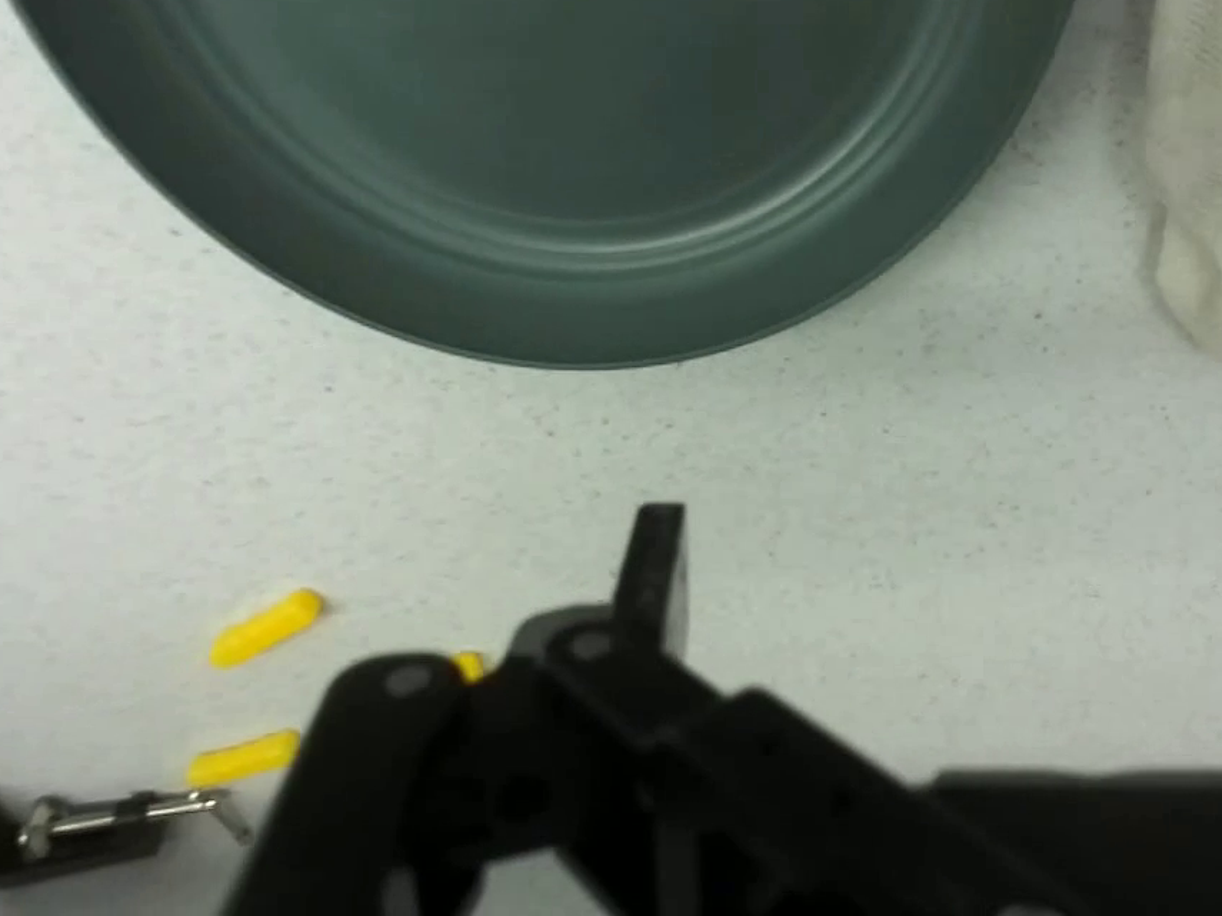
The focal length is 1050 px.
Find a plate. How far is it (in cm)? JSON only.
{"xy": [576, 120], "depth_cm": 29.7}
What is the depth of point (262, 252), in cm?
29.0
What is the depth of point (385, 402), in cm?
36.5
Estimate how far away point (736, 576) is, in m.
0.430
